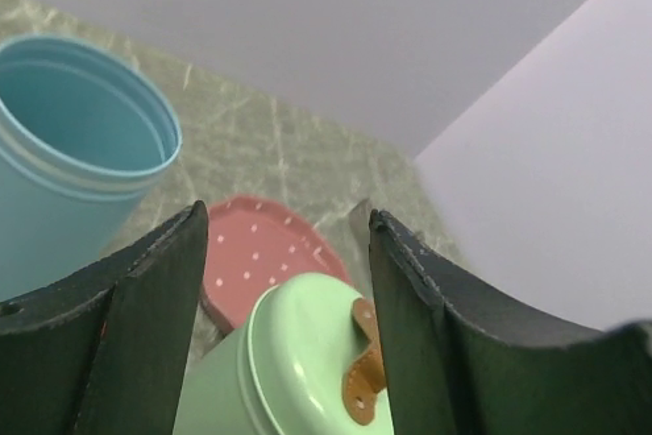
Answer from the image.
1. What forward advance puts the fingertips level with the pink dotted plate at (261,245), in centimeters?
18.4 cm
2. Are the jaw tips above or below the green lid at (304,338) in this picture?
above
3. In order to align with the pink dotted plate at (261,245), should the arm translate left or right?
left
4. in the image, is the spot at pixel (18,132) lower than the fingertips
no
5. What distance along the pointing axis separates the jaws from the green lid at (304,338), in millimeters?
7 mm
